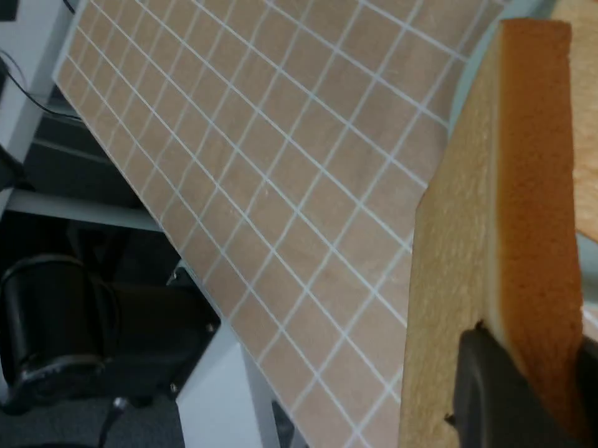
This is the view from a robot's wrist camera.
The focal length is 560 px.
- Pixel [590, 157] or pixel [294, 280], which one's closer?
- Pixel [590, 157]
- Please report the distance between the lens and pixel [235, 232].
- 51 cm
- Give me the range from the camera to pixel [595, 211].
- 28 cm
- From this vantage point, how far off is pixel [547, 38]?
- 12 cm
- How far apart are pixel [376, 359] and pixel [595, 211] in real space, point to point?
- 18 cm
